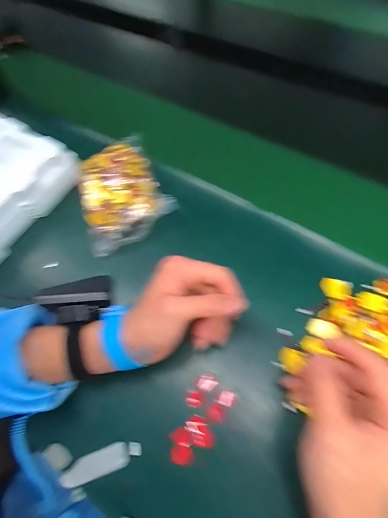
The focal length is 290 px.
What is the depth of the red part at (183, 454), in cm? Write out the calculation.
Edge pixels: (169, 456), (194, 455)
Physical size ≈ 2.3 cm
Apparent size = √((194 − 169)² + (456 − 455)²) = 25 px
Depth = focal length × physical size ÷ apparent size = 290 × 2.3 ÷ 25 = 26.7 cm
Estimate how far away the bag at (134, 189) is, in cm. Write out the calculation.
Edge pixels: (92, 252), (177, 200)
Physical size ≈ 13.4 cm
Apparent size = √((177 − 92)² + (252 − 200)²) = 100 px
Depth = focal length × physical size ÷ apparent size = 290 × 13.4 ÷ 100 = 38.9 cm
